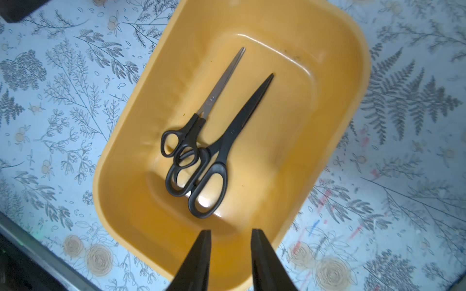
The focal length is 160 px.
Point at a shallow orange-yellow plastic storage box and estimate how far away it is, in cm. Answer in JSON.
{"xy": [303, 41], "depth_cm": 17.0}
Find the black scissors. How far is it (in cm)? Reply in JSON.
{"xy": [220, 147], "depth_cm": 18.8}
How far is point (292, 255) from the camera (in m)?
0.191
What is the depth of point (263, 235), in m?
0.087
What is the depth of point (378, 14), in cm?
18.2
